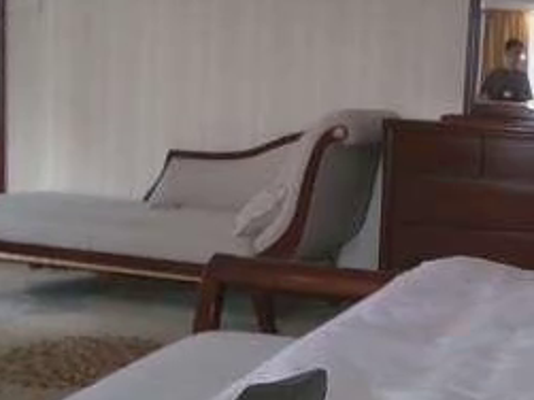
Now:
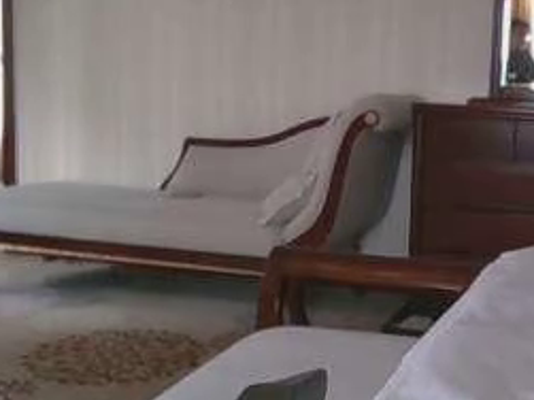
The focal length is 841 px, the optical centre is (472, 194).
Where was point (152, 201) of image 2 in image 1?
[133, 211]
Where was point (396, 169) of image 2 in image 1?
[373, 183]
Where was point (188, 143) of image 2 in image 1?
[171, 156]
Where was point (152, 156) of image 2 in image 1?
[136, 168]
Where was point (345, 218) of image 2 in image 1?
[315, 230]
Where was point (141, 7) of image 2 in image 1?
[129, 22]
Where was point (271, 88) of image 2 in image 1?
[252, 102]
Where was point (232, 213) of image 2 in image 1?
[208, 224]
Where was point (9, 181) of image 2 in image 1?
out of view
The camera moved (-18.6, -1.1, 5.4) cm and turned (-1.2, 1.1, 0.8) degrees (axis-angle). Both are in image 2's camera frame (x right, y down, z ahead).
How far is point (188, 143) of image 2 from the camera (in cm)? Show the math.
Match in image 1: (171, 156)
Lens distortion: small
Corrected for the turn = (171, 156) rotated by (1.2, -1.1, -0.8) degrees = (152, 142)
Shift in x = 152 − 188 = -36 px
Pixels from centre = 152 − 472 = -320 px
Depth = (focal length × move right − pixels from centre × move ahead) / shift = (841 × (-18.6) − (-320) × 5.4) / (-36) = (-15642.6 − (-1728)) / (-36) = -13914.6 / (-36) = 386.5 cm
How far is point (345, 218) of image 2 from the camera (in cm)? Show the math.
Match in image 1: (315, 230)
Lens distortion: small
Corrected for the turn = (315, 230) rotated by (1.2, -1.1, -0.8) degrees = (299, 215)
Shift in x = 299 − 345 = -46 px
Pixels from centre = 299 − 472 = -173 px
Depth = (focal length × move right − pixels from centre × move ahead) / shift = (841 × (-18.6) − (-173) × 5.4) / (-46) = (-15642.6 − (-934.2)) / (-46) = -14708.4 / (-46) = 319.7 cm
